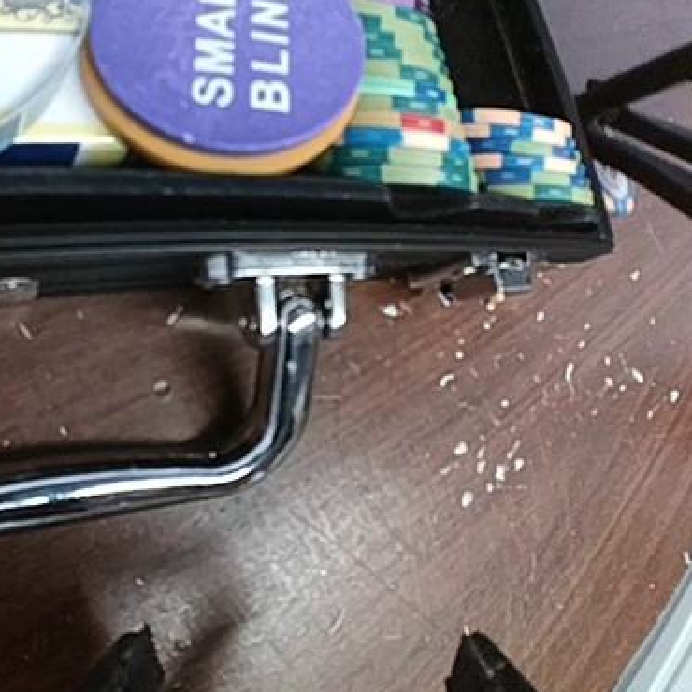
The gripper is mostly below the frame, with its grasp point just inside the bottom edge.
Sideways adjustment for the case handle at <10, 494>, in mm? left 48
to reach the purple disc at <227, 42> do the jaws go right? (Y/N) N
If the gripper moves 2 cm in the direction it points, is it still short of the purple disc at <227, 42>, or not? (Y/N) Y
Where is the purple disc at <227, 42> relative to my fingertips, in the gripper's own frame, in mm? left 13, then up 92, then forward 41
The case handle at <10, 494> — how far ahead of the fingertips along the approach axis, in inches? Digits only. 0.4
